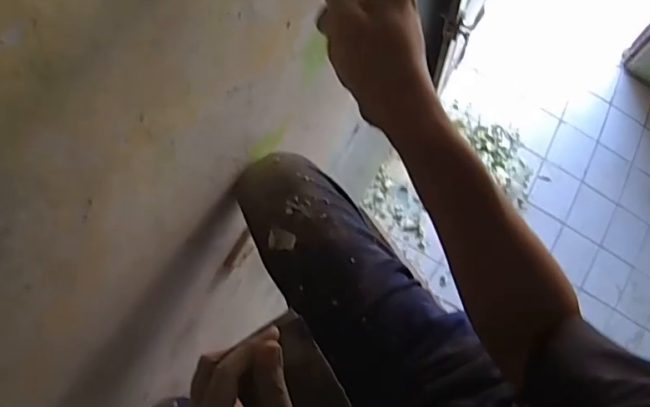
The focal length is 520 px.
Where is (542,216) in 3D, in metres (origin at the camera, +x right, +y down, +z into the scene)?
(0.967, 0.065, 2.133)

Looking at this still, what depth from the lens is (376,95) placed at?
34.4 centimetres

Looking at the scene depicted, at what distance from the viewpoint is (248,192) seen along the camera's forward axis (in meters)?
0.649

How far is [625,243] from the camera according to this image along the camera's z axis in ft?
6.778

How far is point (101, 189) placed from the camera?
0.371 meters

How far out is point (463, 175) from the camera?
35.1 cm

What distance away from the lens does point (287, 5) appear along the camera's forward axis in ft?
1.691

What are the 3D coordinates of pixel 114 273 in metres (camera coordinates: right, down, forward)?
(-0.204, 0.070, 0.469)

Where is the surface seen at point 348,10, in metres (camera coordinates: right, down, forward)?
(0.017, -0.127, 0.324)

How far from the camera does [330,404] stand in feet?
1.285

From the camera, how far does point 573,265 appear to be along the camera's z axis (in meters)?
2.104

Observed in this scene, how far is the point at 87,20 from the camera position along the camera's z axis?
0.260 meters
